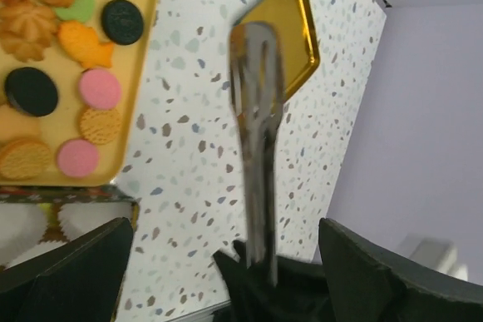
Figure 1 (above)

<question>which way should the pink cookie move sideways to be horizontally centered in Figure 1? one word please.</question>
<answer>right</answer>
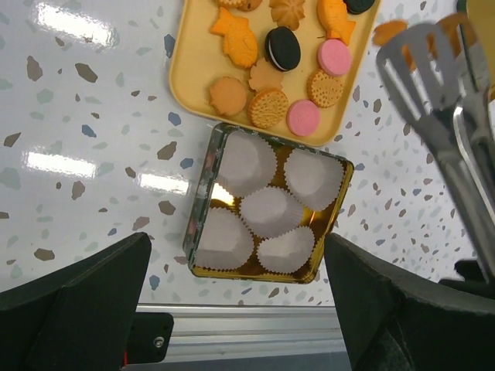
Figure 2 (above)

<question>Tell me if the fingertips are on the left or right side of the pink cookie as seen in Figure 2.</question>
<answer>left</answer>
